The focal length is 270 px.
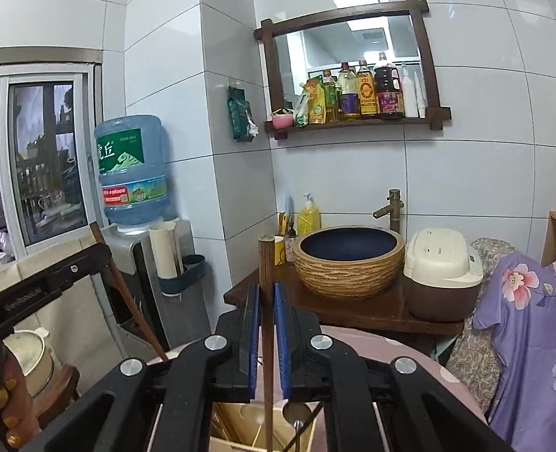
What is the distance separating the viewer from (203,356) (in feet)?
0.240

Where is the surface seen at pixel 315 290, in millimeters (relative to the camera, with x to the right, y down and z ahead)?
(119, 203, 838)

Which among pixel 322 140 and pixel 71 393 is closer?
pixel 71 393

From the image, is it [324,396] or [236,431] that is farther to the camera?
[236,431]

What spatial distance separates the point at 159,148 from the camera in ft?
2.919

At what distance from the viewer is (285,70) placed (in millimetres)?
1077

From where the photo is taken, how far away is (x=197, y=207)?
0.967 m

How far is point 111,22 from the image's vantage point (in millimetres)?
841

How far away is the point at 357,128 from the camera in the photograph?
1017 millimetres

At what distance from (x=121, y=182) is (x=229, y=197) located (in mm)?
386

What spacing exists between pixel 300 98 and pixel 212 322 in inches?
39.82

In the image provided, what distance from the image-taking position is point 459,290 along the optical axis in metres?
0.547

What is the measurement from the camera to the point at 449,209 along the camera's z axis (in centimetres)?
93.6

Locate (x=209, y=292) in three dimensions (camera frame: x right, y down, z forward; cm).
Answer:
(-27.8, 27.3, 106.7)

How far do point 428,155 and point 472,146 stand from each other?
196mm

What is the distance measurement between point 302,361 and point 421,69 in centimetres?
112.4

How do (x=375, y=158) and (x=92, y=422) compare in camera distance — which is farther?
(x=375, y=158)
